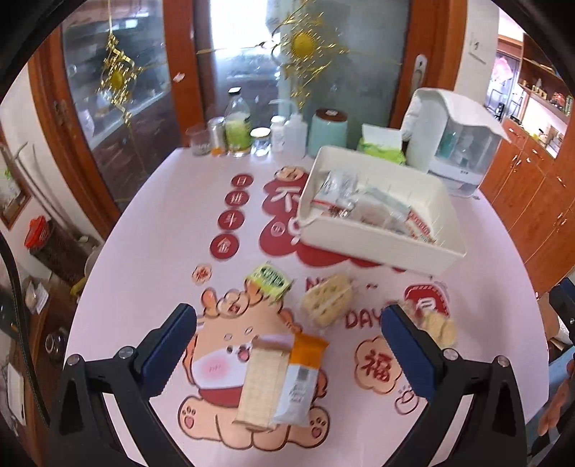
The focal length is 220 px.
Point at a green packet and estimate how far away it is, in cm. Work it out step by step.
Location: (268, 280)
Endpoints: (261, 291), (278, 270)
Apparent size = √((278 - 261)² + (291 - 270)²) = 27 px
Actual size ≈ 4.2 cm
Depth = focal length · actual size / apparent size = 220 · 4.2 / 27 = 34.2 cm
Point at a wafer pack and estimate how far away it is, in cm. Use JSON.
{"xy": [262, 384], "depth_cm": 23.9}
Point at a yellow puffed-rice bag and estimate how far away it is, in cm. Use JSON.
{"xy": [437, 327], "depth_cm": 26.5}
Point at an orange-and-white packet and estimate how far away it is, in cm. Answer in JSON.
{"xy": [302, 381], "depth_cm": 23.4}
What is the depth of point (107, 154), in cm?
69.5
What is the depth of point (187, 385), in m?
0.240
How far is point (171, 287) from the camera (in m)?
0.335
